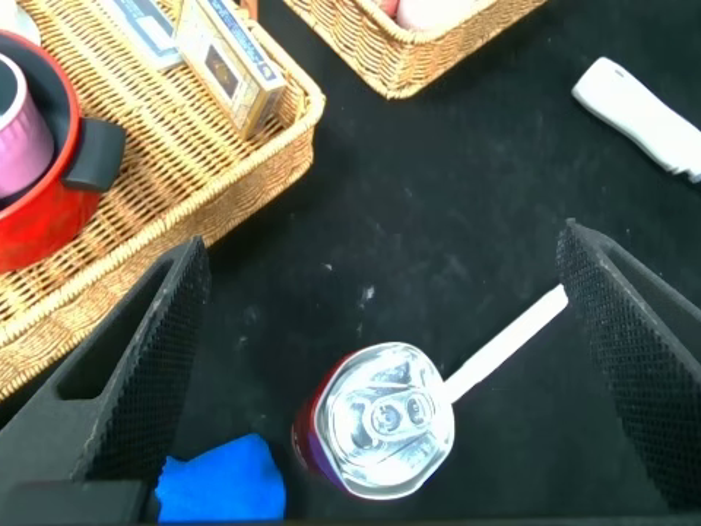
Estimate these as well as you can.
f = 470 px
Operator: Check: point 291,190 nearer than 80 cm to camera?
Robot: Yes.
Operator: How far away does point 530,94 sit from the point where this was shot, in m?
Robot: Approximately 0.446 m.
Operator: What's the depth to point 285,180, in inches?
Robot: Approximately 13.9 in.
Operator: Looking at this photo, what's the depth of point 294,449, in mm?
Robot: Approximately 301 mm.
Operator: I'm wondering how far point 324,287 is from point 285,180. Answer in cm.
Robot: Approximately 8.6 cm.
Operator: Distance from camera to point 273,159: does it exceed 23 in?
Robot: No.
